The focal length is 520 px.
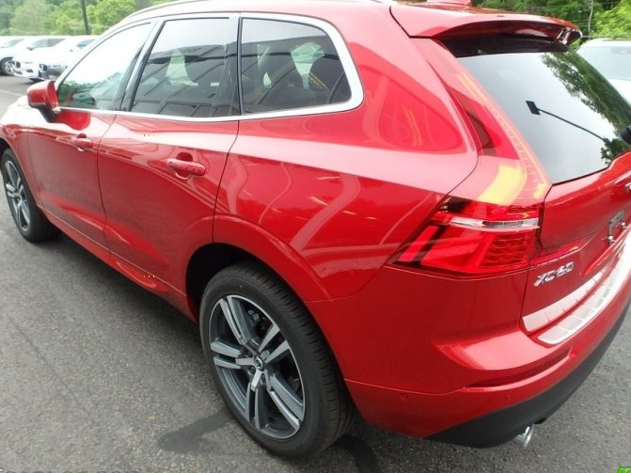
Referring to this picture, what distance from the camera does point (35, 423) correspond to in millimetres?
2352

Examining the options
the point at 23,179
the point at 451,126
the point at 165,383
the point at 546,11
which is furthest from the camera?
the point at 546,11

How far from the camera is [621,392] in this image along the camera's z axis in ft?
8.29

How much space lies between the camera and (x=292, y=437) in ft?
6.74

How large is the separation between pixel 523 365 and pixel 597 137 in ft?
2.90

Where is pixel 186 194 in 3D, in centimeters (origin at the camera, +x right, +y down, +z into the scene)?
(-55, -18, 224)

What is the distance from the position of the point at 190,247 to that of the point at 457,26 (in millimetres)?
1399

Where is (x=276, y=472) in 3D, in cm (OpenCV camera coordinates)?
(-15, 94, 210)

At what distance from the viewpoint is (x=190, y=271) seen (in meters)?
2.44

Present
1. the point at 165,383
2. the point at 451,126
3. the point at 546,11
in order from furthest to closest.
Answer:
1. the point at 546,11
2. the point at 165,383
3. the point at 451,126

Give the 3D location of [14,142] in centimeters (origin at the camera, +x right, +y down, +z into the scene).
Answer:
(-227, -71, 401)

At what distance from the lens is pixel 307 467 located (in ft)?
6.96

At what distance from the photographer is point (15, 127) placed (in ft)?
13.0

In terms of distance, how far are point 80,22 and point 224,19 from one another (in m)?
75.9

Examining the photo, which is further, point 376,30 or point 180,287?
point 180,287

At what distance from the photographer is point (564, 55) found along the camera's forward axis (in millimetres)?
2140

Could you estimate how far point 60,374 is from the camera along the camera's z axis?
2.68 m

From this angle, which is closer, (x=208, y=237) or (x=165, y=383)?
(x=208, y=237)

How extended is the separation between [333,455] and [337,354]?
66cm

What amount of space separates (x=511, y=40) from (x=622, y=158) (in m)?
0.59

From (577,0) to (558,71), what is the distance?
28.1 meters

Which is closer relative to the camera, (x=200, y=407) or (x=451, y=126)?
(x=451, y=126)

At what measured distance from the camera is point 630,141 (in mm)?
2005
